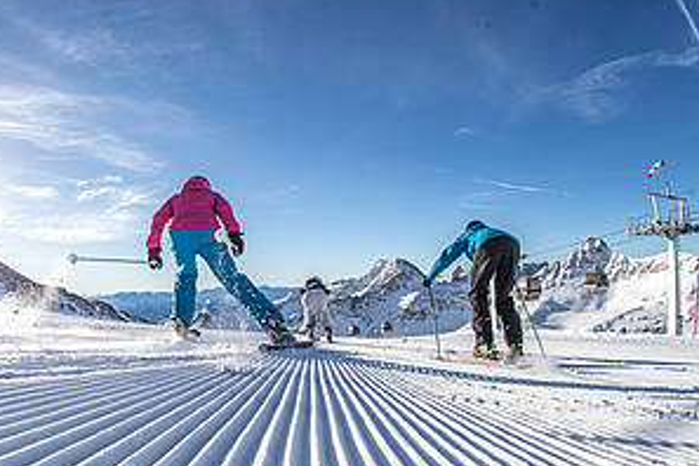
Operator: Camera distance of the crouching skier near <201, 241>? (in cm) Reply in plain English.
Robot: The range from the camera to the crouching skier near <201, 241> is 480.0 cm.
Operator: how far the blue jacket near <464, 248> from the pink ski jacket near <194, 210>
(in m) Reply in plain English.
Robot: The distance from the blue jacket near <464, 248> to the pink ski jacket near <194, 210> is 2.450 m.
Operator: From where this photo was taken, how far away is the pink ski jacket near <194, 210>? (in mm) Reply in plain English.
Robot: The distance from the camera to the pink ski jacket near <194, 210> is 4803 mm.
